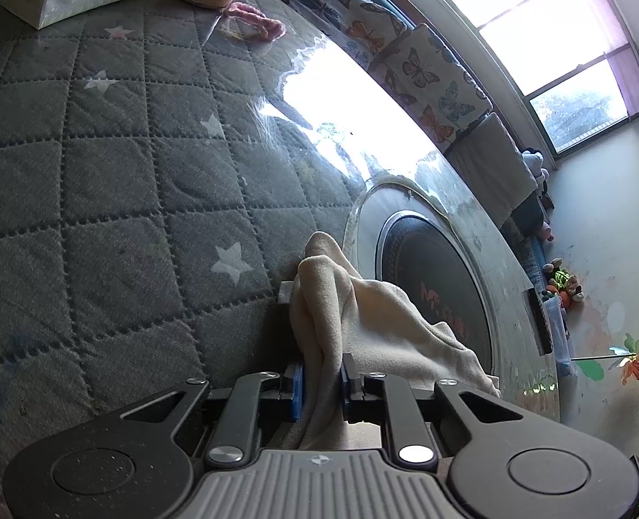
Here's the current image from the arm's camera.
Prompt: Give me the range from the camera to the surface at (572, 103).
A. 1953 millimetres B. 1084 millimetres
Response: A

Prompt: Which of the surface at (564, 393) and the surface at (260, 210) is at the greater distance from the camera?
A. the surface at (260, 210) B. the surface at (564, 393)
Response: B

Prompt: Does the surface at (512, 283) lie beyond 900 millimetres of the camera?
A. No B. Yes
Response: A

